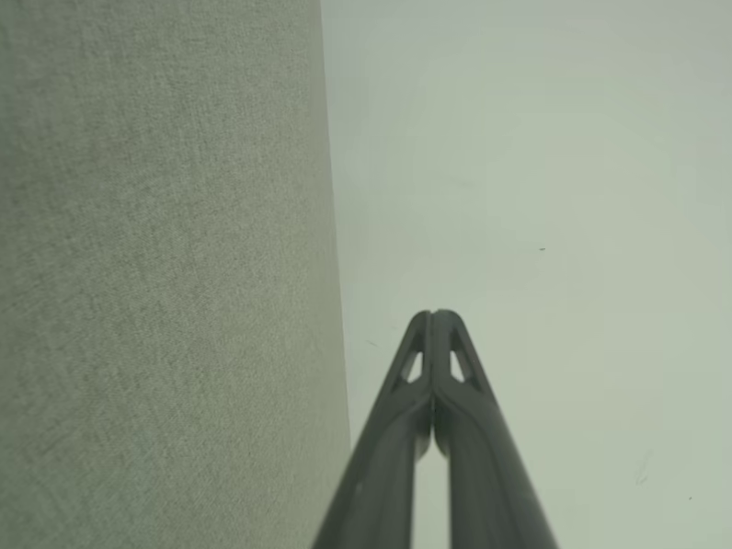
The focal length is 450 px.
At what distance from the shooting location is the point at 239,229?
0.210 meters

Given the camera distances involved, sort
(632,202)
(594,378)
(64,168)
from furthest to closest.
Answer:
1. (594,378)
2. (632,202)
3. (64,168)

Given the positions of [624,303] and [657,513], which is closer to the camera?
[624,303]

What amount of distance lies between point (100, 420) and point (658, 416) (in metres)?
0.757

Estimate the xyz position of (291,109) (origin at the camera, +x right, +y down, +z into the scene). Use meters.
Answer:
(-0.040, -0.090, 0.251)

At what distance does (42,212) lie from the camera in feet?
0.392

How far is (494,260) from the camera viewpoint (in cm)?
59.5

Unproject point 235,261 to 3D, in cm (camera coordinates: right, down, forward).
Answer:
(-5.8, -0.6, 21.0)

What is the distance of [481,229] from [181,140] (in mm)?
468

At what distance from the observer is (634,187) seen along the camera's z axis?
0.510 metres

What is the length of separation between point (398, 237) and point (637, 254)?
1.042ft

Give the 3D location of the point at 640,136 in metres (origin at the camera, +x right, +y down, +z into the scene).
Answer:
(0.319, -0.162, 0.484)

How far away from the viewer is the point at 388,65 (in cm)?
51.4

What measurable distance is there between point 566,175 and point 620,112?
0.296ft

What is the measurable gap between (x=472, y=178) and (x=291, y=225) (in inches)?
13.74

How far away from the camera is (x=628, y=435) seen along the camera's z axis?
67.5cm

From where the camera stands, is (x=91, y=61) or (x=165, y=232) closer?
(x=91, y=61)

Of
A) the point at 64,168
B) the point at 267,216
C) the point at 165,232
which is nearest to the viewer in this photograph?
the point at 64,168

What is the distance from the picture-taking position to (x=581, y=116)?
49.0cm

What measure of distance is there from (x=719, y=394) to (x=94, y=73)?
0.803 m

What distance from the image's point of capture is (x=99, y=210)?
13.4 cm

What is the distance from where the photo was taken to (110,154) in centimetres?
13.5
